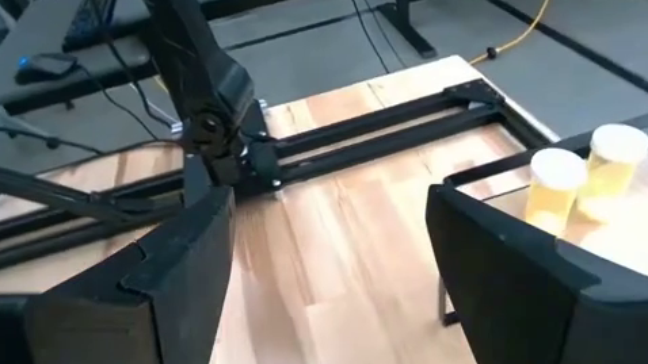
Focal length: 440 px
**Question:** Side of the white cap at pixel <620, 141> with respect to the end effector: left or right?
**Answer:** right

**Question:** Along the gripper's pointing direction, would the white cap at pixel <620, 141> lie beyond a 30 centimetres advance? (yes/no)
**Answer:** No

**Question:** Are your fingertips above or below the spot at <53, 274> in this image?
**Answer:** Above

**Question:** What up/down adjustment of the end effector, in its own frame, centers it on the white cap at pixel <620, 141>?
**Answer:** 4.0 centimetres down

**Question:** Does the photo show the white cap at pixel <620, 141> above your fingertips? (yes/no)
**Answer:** Yes

